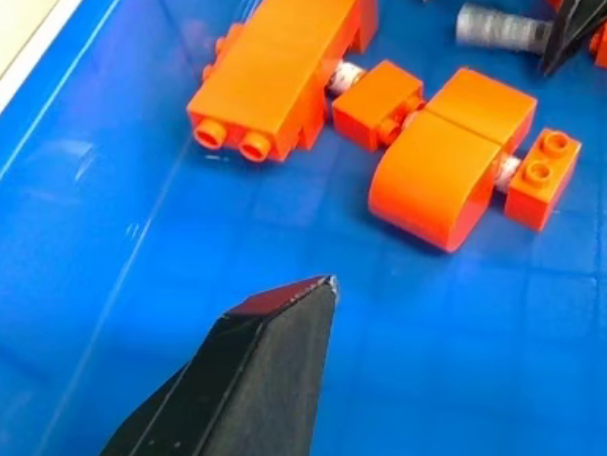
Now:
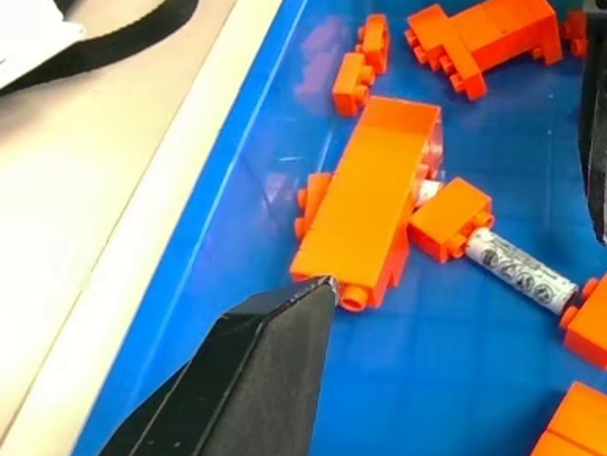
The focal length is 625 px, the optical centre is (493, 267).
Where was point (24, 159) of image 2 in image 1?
out of view
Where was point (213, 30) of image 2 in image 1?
out of view
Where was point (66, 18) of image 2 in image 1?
out of view
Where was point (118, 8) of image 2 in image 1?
out of view
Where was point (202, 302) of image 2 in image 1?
[86, 118]
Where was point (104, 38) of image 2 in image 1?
out of view
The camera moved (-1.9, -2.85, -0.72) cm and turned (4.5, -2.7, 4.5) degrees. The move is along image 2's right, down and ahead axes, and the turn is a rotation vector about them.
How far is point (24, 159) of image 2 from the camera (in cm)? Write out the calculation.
Match in image 1: out of view, so can't triangulate
Depth by eye: about 27.4 cm
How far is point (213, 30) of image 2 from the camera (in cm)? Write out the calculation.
Match in image 1: out of view, so can't triangulate
Depth by eye: about 33.1 cm
